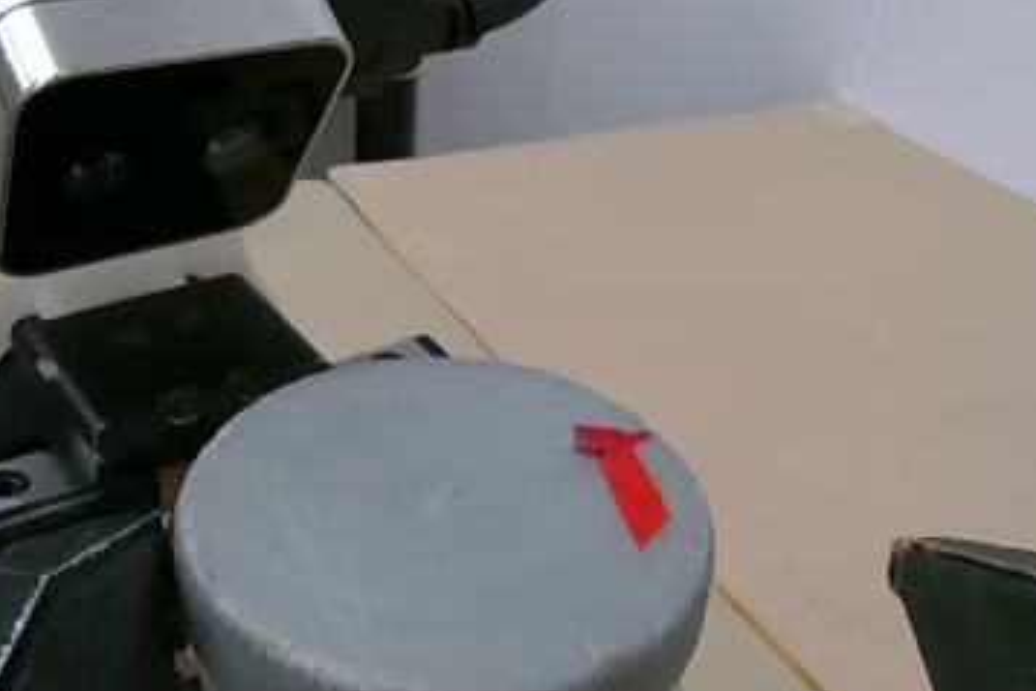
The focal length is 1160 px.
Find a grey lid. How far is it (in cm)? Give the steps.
Location: (422, 587)
Edge pixels: (178, 564), (712, 564)
Apparent span = 712 - 178 = 534 px
Real span: about 4.3 cm
Depth = focal length * real span / apparent span = 1160 * 4.3 / 534 = 9.3 cm
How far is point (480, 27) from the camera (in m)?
0.169
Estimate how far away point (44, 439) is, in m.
0.156
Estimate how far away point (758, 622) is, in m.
0.379
